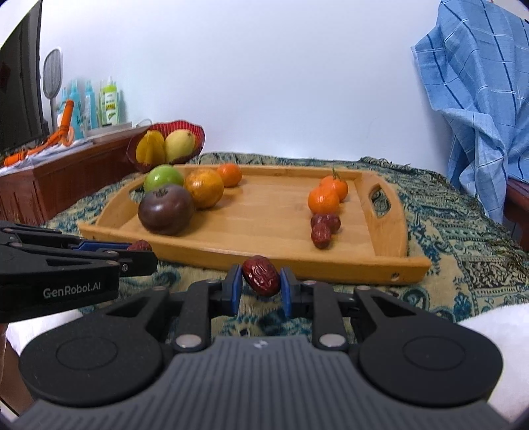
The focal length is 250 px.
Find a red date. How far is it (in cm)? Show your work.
Position in the image: (260, 272)
Opposite edges: (249, 285), (274, 268)
Size in pixels = √((274 − 249)² + (285 − 268)²) = 30 px
True size ≈ 1.7 cm
Distance = focal length × true size ÷ size in pixels = 250 × 1.7 ÷ 30 = 14.2 cm
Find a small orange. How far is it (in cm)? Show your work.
Position in the image: (230, 172)
Opposite edges: (224, 163), (236, 185)
Size in pixels = √((236 − 224)² + (185 − 163)²) = 25 px
True size ≈ 3.9 cm
Distance = focal length × true size ÷ size in pixels = 250 × 3.9 ÷ 25 = 39.0 cm
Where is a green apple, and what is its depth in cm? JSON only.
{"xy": [162, 175], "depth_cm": 30.7}
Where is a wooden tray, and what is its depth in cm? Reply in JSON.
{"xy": [261, 217], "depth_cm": 29.0}
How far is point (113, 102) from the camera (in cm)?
67.4
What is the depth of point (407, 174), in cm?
50.2
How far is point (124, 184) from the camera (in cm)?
50.9
